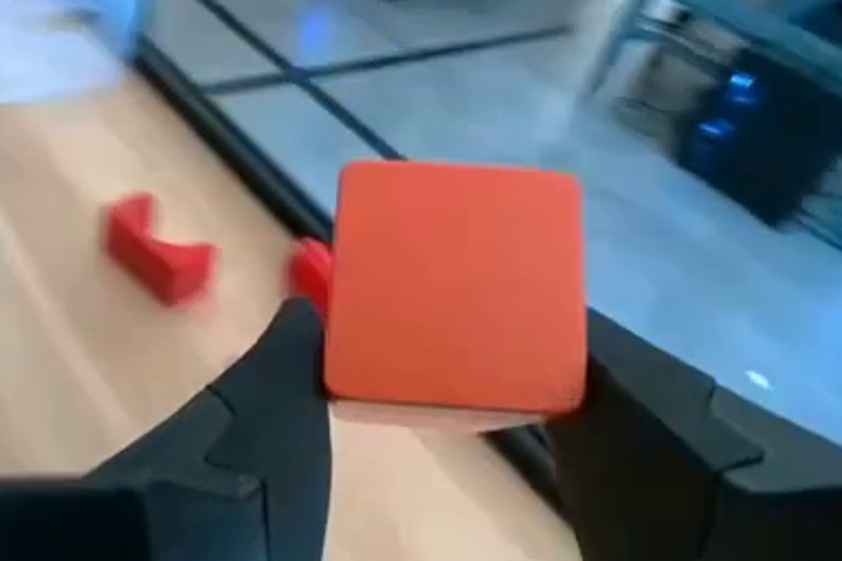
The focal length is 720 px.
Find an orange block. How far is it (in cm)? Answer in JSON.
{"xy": [458, 306], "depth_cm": 8.6}
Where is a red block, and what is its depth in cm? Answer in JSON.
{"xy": [170, 267], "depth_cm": 37.5}
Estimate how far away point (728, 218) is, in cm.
249.4
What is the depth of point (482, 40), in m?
3.148
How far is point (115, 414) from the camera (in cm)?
33.1
